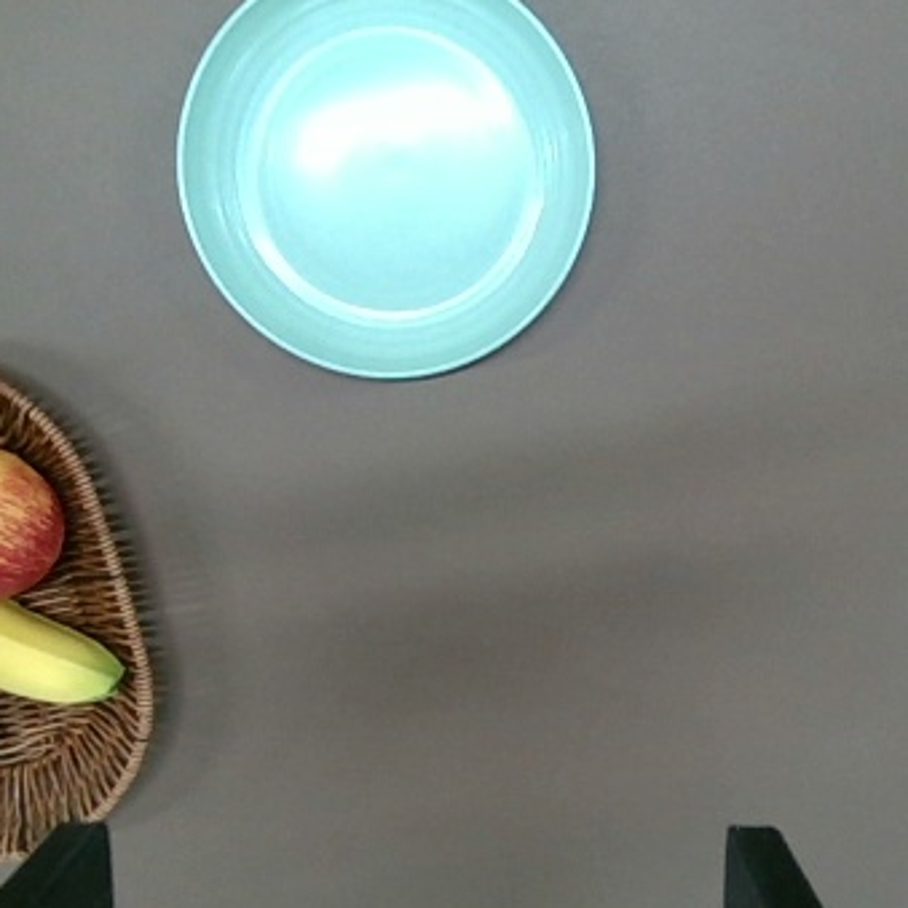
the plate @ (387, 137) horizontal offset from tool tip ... 4 cm left
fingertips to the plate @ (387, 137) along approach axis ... 36 cm
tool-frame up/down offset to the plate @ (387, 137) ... 19 cm up
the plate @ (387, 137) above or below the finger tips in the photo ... above
